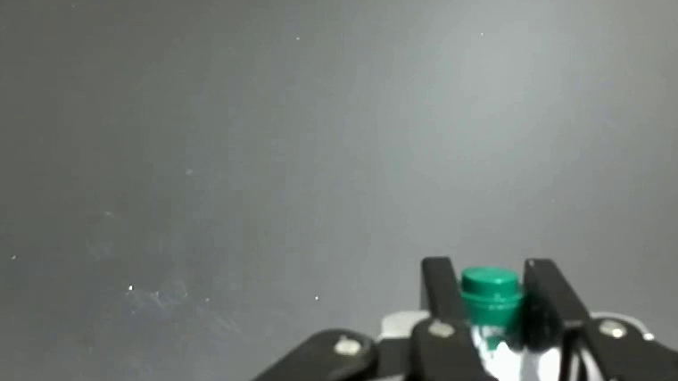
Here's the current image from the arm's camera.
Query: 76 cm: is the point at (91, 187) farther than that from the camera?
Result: no
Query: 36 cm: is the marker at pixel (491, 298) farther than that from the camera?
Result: no
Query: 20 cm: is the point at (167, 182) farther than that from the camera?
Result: yes
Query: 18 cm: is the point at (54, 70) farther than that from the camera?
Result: yes
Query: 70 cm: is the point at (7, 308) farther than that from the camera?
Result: no
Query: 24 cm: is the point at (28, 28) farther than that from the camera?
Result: yes
